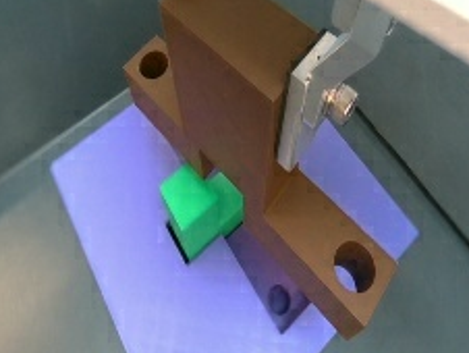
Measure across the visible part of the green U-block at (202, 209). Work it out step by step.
Actual span ≈ 5.7 cm
Endpoints: (176, 172), (219, 233)
Apparent span = √((219 − 176)² + (233 − 172)²) = 75 px
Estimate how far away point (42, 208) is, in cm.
33.4
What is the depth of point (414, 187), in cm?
34.0
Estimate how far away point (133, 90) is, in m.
0.23
